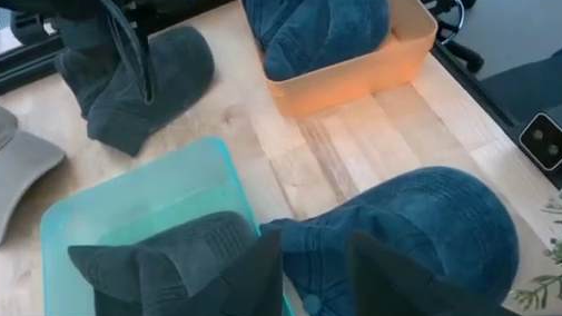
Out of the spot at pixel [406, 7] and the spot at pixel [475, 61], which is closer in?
The spot at pixel [406, 7].
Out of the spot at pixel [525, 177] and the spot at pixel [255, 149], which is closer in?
The spot at pixel [525, 177].
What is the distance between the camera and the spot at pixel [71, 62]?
476 mm.
